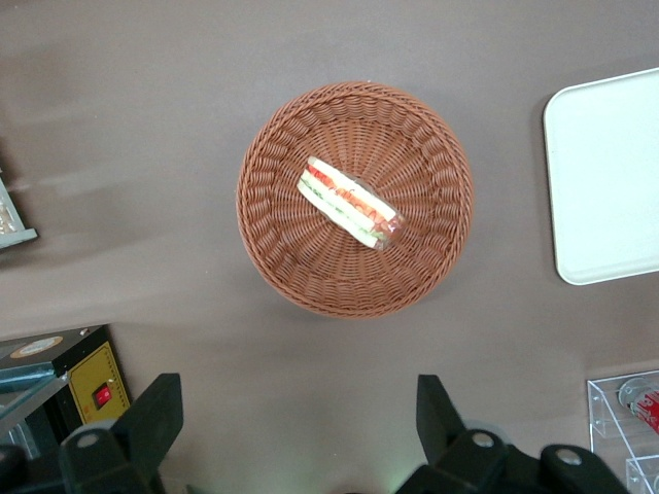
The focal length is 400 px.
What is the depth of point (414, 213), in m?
0.54
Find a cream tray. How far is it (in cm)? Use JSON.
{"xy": [608, 175], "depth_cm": 52.9}
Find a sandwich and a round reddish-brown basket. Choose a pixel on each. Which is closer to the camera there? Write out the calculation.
Sandwich: at (349, 202), depth ≈ 45.2 cm
Round reddish-brown basket: at (279, 237), depth ≈ 54.8 cm
Comparison: 45.2 < 54.8
Closer to the camera: sandwich
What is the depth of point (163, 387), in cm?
13.4
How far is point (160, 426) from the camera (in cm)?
12.9
